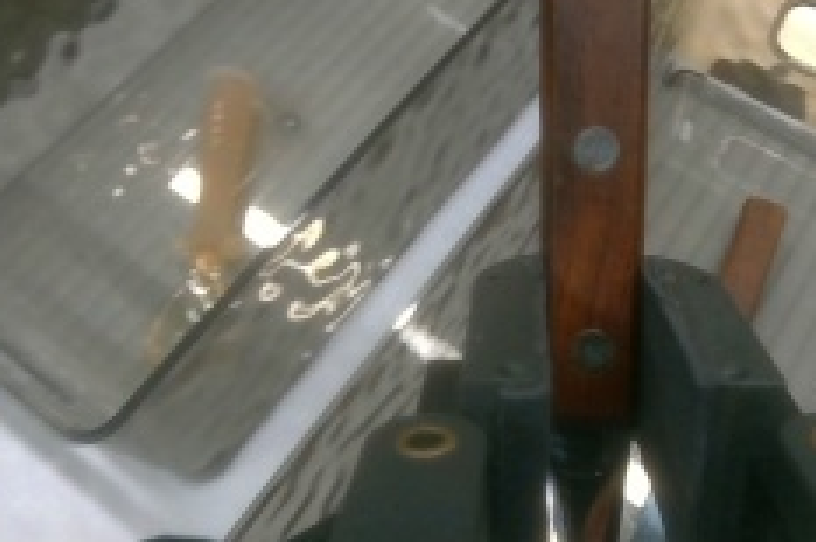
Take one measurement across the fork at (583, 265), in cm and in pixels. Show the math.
True size ≈ 1.1 cm
Edges: (548, 265), (639, 265)
Apparent size = 639 − 548 = 91 px
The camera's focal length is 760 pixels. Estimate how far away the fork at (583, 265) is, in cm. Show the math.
Depth = focal length × true size ÷ apparent size = 760 × 1.1 ÷ 91 = 9.2 cm
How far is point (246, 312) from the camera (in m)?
0.21
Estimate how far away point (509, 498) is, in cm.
7.3
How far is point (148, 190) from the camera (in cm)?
30.2
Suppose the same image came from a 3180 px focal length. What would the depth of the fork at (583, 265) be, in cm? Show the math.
Depth = focal length × true size ÷ apparent size = 3180 × 1.1 ÷ 91 = 38.4 cm
